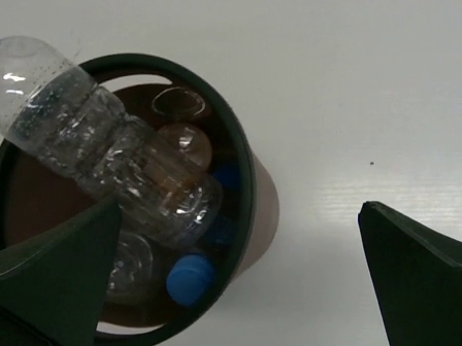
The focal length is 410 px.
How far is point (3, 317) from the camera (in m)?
0.08
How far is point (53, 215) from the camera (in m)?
0.32
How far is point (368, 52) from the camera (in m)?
0.49
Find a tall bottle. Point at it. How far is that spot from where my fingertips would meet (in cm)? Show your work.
Where the fingertips would meet: pixel (238, 210), depth ~ 14.9 cm
Tall bottle: pixel (46, 105), depth ~ 22.2 cm
Ahead = object depth - fingertip depth = 22.2 - 14.9 = 7.3 cm
Right of the fingertips ~ -10.7 cm
Down from the fingertips ~ -4.7 cm
Distance = sqrt(ahead**2 + right**2 + down**2) = sqrt(7.3**2 + (-10.7)**2 + (-4.7)**2) = 13.8 cm
